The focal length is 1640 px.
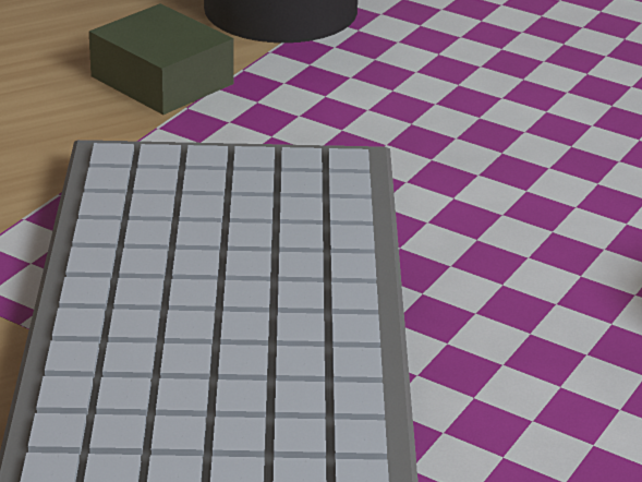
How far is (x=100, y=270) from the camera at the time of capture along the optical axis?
1.920ft

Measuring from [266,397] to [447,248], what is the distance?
5.17 inches

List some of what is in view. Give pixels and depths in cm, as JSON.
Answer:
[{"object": "block", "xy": [161, 58], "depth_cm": 71.2}, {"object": "keyboard", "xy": [216, 332], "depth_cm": 56.2}]

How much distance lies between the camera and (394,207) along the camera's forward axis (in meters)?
0.64

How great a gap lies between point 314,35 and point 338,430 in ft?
1.01

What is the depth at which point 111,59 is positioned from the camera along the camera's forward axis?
0.73m

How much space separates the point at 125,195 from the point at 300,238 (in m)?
0.07

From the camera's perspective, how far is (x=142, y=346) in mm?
549

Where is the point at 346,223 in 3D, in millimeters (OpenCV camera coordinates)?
(9, -7, 619)

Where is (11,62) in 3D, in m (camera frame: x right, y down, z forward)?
(-0.143, -0.082, 0.754)

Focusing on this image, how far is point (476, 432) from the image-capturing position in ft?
1.78

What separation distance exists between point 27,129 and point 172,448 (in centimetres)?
24.1

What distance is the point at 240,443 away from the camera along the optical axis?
0.51m

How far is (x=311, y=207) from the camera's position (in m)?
0.62

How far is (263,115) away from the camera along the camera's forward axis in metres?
0.72
